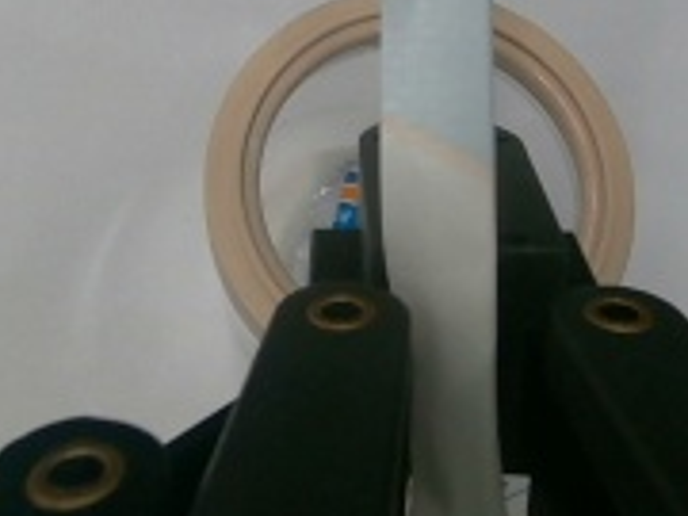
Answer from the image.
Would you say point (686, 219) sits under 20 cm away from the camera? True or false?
false
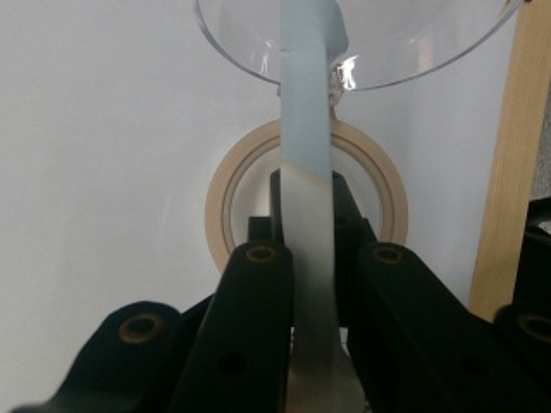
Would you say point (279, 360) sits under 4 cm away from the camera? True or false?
false
